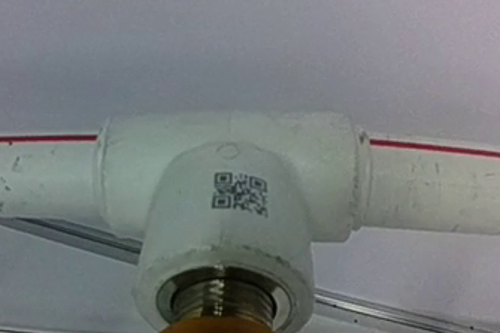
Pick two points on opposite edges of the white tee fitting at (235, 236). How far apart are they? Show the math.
True span ~ 3.5 cm
Edge pixels: (145, 231), (309, 241)
Span in pixels = sqrt((309 - 145)**2 + (241 - 231)**2) = 164 px
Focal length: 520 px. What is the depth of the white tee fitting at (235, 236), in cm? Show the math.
Depth = focal length * true span / span in pixels = 520 * 3.5 / 164 = 11.1 cm
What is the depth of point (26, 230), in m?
0.693
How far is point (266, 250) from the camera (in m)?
0.098
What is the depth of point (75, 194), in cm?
12.9
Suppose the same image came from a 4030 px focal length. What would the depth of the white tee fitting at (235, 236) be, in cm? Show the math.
Depth = focal length * true span / span in pixels = 4030 * 3.5 / 164 = 86.0 cm
